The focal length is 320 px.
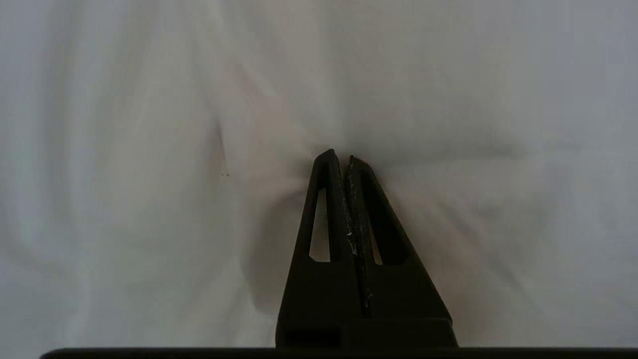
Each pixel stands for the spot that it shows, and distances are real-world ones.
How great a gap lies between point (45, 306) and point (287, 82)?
156 millimetres

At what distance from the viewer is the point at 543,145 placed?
0.384 feet

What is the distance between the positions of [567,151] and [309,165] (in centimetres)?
9.7

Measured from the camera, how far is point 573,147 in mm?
118

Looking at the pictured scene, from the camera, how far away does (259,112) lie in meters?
0.14

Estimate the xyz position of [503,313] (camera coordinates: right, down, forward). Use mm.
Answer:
(77, 56, 135)

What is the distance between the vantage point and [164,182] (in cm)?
14.3

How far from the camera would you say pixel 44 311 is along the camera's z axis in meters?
0.15

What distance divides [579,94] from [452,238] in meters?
0.07

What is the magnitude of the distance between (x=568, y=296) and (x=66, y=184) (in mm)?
221

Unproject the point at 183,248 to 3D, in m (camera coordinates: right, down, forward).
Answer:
(-0.064, 0.031, 0.150)

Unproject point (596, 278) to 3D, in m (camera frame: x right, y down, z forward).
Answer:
(0.114, 0.041, 0.134)

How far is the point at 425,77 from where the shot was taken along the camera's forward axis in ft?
0.38

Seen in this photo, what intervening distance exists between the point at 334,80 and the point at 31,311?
0.18m

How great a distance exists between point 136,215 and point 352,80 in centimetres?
11.1

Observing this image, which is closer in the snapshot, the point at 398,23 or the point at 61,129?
the point at 398,23

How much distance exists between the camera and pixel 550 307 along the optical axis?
0.14 m

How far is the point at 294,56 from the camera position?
0.13 meters

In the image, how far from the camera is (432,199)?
12.3 cm

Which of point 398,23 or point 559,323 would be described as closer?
point 398,23

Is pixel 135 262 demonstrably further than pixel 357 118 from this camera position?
Yes
